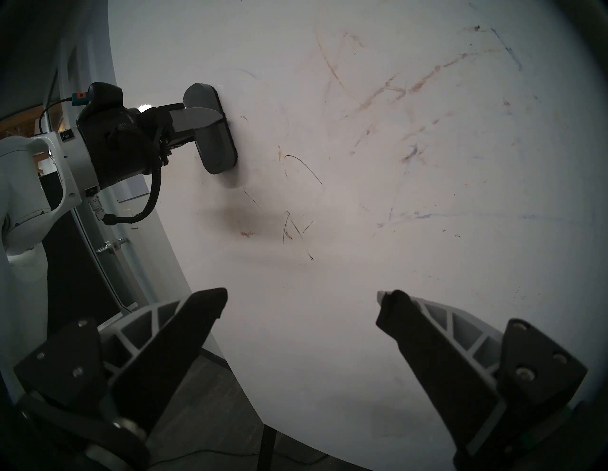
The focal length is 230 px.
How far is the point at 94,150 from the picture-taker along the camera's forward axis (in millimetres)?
190

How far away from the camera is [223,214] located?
392 mm

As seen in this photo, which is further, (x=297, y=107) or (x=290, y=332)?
(x=290, y=332)

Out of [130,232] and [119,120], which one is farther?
[130,232]

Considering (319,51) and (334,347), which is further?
(334,347)

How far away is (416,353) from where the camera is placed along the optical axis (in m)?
0.08

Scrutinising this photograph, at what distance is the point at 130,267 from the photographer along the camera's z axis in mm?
1532

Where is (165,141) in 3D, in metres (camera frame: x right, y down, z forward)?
(-0.148, -0.098, 0.237)

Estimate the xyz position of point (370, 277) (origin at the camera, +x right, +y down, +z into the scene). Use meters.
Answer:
(0.090, 0.060, 0.295)

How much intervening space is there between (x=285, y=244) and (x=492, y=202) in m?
0.26

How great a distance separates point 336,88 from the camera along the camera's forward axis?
22.4cm

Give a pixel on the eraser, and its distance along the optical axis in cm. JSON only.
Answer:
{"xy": [214, 131], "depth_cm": 30.4}

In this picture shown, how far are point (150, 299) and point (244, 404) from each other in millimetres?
1033

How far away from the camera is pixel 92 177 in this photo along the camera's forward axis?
19.5 centimetres

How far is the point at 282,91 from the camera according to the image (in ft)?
0.83

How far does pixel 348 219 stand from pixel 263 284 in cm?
21.6

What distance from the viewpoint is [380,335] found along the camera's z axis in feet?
1.06

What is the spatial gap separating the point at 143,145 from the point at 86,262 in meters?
2.67
